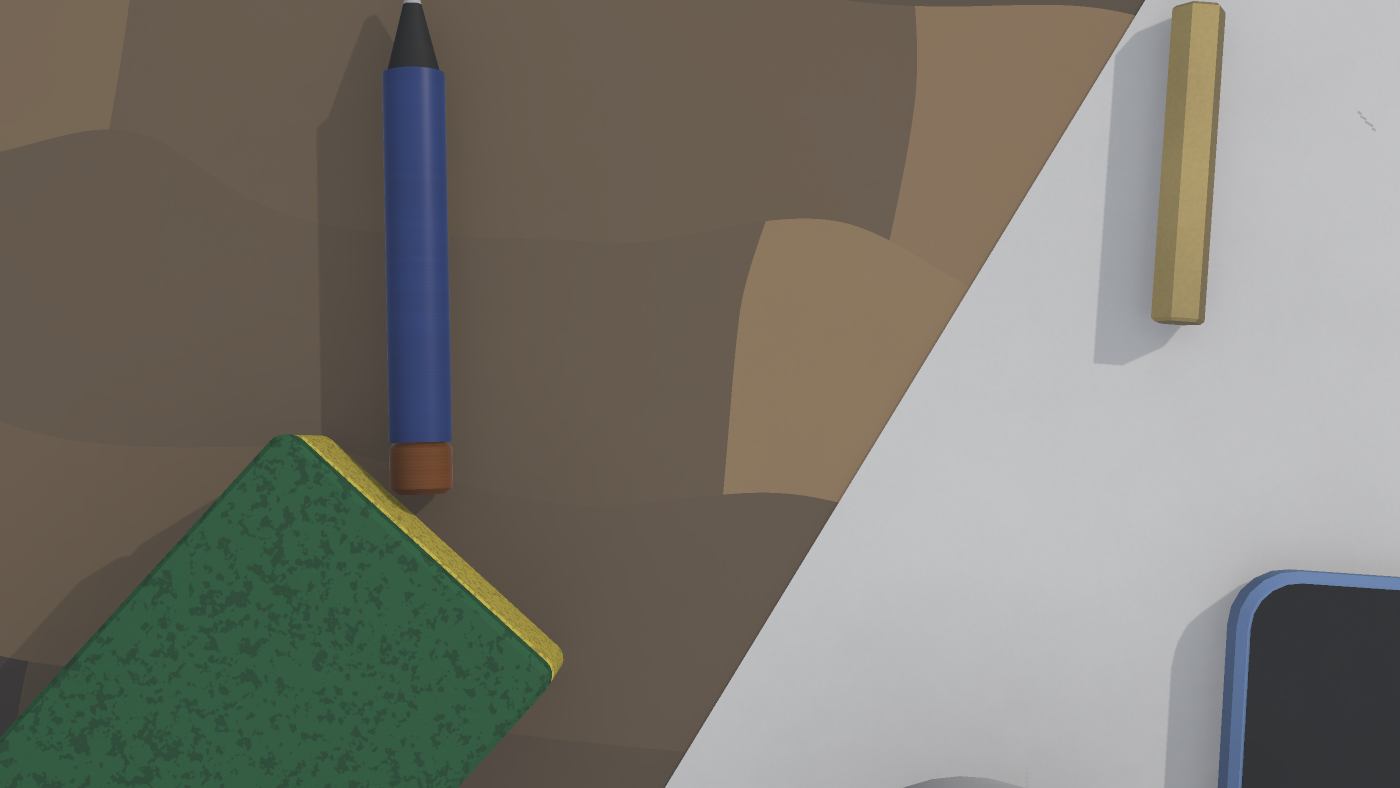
(1) How far does the marker at x=417, y=262 lie from the point of view of this shot?
Solution: roughly 27.8 cm
(2) How far from the camera would you say the surface at x=178, y=378 is?
Solution: roughly 28.9 cm
(3) The marker at x=417, y=262 to the surface at x=1299, y=759, how far?
Solution: roughly 17.8 cm
